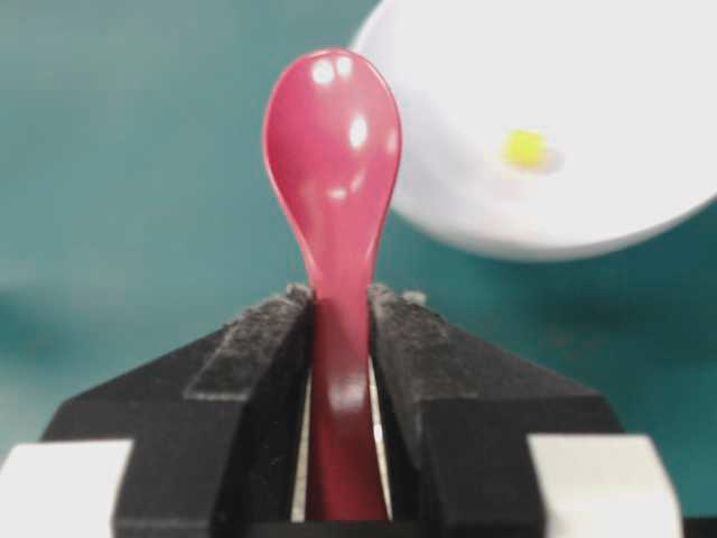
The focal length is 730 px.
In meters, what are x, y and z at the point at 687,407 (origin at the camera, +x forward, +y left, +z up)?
(0.251, -0.115, -0.044)

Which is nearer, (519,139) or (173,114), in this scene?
(519,139)

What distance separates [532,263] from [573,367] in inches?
1.82

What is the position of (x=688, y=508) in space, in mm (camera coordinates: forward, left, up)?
(235, -108, -74)

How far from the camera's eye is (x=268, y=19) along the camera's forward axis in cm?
39.6

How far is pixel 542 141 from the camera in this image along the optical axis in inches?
11.52

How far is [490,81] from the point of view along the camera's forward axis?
311 millimetres

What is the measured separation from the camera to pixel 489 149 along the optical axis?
0.996 feet

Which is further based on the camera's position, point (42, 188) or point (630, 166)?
point (42, 188)

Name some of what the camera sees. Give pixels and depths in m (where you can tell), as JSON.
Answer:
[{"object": "bowl", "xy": [560, 124], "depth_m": 0.310}, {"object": "spoon", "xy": [333, 168]}]

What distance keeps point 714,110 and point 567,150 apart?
0.192 feet

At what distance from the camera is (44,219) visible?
35.8 centimetres

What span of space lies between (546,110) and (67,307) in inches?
9.01

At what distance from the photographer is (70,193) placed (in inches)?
14.29

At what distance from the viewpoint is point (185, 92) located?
38.1 cm

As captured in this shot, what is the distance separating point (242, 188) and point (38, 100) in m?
0.149

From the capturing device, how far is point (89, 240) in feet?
1.133
